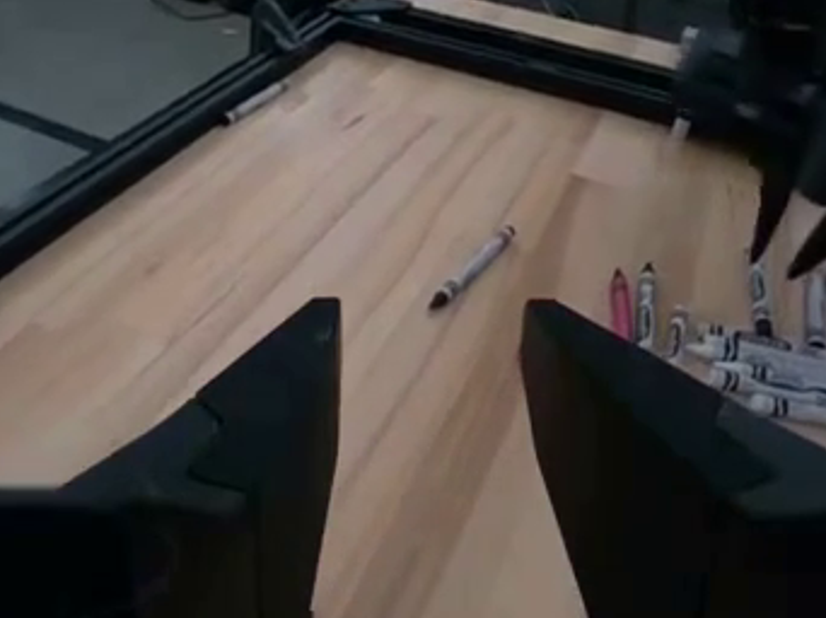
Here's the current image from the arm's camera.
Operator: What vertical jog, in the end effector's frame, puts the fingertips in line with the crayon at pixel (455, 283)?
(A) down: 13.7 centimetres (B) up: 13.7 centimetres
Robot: A
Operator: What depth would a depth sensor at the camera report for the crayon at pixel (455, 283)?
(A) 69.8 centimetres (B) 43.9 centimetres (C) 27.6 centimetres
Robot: B
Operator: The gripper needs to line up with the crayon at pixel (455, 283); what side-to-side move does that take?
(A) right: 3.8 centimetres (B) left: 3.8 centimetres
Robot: A
